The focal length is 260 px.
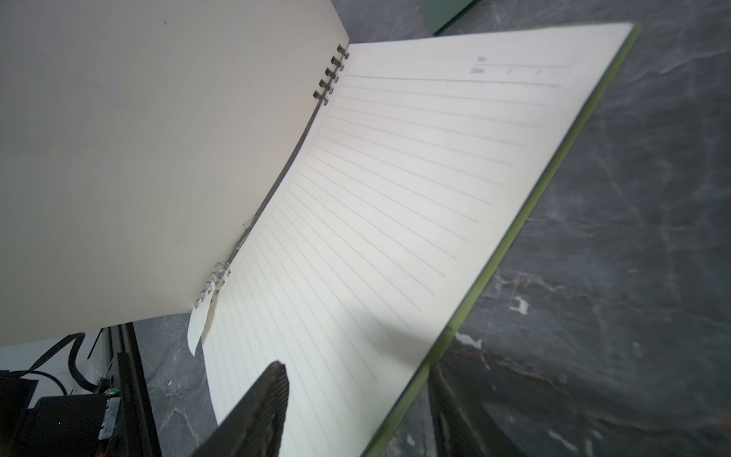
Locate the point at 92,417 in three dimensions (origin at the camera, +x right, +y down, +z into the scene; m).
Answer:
(-0.264, 0.176, 0.253)

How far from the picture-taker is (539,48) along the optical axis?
0.377 feet

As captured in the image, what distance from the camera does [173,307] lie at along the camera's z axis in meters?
0.216

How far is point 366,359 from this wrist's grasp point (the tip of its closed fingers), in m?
0.024

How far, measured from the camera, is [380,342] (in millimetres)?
116

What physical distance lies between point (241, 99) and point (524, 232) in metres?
0.174

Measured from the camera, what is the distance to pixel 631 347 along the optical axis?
0.070m

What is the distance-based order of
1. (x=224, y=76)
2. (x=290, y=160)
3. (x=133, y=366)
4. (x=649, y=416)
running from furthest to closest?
(x=133, y=366)
(x=290, y=160)
(x=224, y=76)
(x=649, y=416)

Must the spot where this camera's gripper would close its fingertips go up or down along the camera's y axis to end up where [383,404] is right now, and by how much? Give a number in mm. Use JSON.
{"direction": "down", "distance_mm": 18}

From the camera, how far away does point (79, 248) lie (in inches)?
5.90

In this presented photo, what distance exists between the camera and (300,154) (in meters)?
0.216

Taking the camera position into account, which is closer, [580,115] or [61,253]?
[580,115]

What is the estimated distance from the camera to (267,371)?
85mm

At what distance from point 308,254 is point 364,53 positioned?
0.157m

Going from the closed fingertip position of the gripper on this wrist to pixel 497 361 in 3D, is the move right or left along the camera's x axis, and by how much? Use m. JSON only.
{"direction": "right", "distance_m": 0.047}

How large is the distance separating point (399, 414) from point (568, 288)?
7.5 centimetres

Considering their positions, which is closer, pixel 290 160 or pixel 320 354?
pixel 320 354

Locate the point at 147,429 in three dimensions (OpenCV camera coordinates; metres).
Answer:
(-0.194, 0.174, 0.236)

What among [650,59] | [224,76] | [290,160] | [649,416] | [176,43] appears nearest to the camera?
[649,416]

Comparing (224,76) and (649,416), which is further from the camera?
(224,76)

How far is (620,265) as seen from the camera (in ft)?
0.251

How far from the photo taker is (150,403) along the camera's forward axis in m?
0.251

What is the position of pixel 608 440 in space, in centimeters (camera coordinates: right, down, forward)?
(6.6, 5.2, 6.7)

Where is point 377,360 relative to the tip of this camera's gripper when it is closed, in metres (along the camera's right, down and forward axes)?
(0.008, 0.005, 0.019)

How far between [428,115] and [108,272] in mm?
221

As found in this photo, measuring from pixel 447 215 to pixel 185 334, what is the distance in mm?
272

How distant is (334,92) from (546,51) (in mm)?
149
